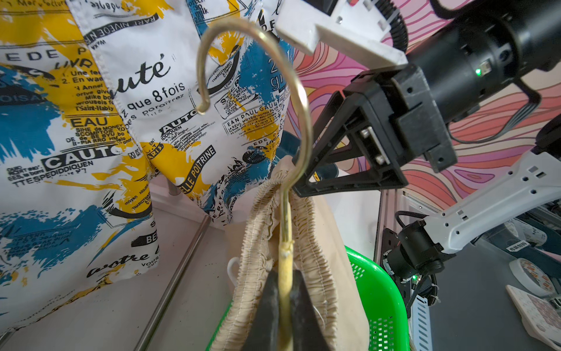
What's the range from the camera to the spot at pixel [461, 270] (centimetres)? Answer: 53.0 cm.
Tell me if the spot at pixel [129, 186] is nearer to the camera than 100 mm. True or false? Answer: False.
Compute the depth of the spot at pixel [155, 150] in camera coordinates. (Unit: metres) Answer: 0.254 m.
